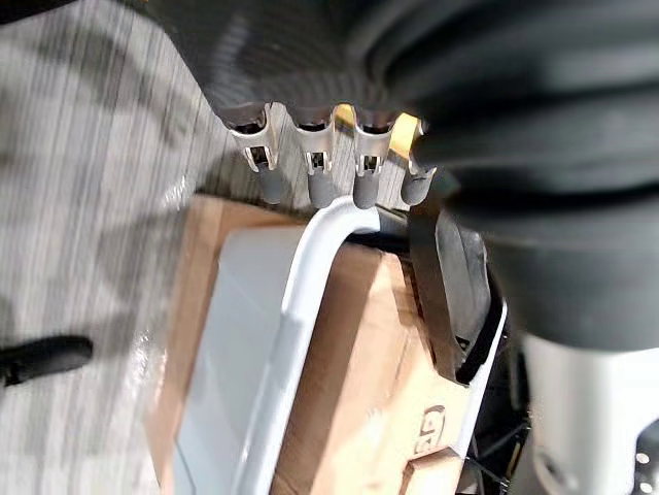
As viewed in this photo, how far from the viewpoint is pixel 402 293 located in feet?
1.056

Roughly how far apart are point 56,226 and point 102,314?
168 millimetres

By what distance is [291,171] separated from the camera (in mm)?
749

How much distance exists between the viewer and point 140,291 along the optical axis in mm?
591

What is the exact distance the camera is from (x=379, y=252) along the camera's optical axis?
30.6 centimetres

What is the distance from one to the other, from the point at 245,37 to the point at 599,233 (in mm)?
74

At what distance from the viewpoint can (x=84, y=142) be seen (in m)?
0.503

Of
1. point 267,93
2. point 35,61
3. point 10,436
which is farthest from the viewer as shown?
point 10,436

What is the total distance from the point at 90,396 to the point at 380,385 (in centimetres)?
58.4

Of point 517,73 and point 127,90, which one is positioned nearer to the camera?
point 517,73

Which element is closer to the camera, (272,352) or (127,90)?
(272,352)

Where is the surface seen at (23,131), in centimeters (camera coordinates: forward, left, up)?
(45.4, 47.1, 18.5)

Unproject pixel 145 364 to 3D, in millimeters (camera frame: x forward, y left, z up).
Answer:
(625, 391, -218)

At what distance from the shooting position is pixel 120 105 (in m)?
0.522

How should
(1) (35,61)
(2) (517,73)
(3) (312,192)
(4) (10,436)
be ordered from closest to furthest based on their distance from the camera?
(2) (517,73)
(3) (312,192)
(1) (35,61)
(4) (10,436)

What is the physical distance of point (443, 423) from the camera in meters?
0.439

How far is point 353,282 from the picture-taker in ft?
1.002

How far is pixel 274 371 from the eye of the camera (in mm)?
279

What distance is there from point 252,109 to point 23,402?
72.9 centimetres

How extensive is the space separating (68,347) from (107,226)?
0.218 metres

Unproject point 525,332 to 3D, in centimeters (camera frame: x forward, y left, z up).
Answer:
(6.8, -4.1, -1.7)

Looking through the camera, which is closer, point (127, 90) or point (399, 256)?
point (399, 256)

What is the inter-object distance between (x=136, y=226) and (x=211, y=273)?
206 millimetres
